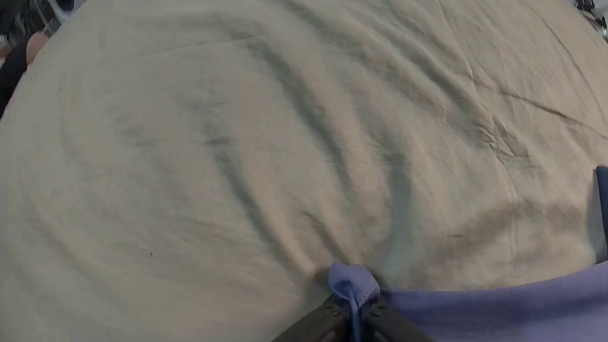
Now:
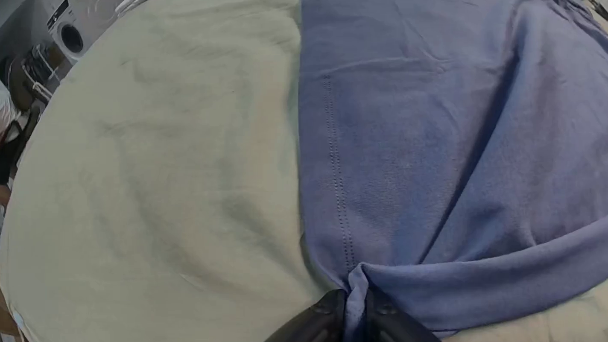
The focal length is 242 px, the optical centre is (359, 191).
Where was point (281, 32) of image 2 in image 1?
[225, 112]
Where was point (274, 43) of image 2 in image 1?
[211, 141]
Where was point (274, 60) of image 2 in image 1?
[206, 193]
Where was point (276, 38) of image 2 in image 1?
[216, 127]
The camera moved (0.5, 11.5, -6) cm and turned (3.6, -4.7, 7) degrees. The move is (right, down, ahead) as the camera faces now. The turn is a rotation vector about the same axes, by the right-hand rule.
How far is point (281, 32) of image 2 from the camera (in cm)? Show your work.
In image 1: (225, 112)
Lens distortion: too large to triangulate
Estimated depth: about 17.9 cm
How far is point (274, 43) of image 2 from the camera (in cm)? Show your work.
In image 1: (211, 141)
Lens distortion: too large to triangulate
Estimated depth: about 17.2 cm
